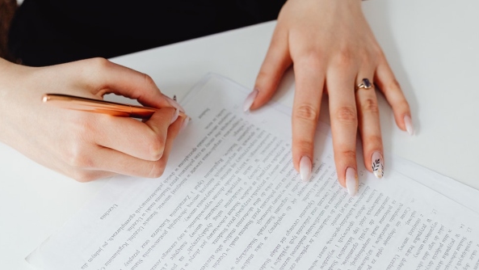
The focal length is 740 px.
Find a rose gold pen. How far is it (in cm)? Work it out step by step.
Location: (100, 107)
Endpoints: (42, 99), (186, 116)
Size in the image = √((186 − 42)² + (116 − 99)²) = 145 px
Physical size ≈ 11.0 cm
Distance = focal length × physical size ÷ size in the image = 740 × 11.0 ÷ 145 = 56.1 cm
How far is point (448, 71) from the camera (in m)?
0.713
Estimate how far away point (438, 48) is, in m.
0.735
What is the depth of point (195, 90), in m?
0.706
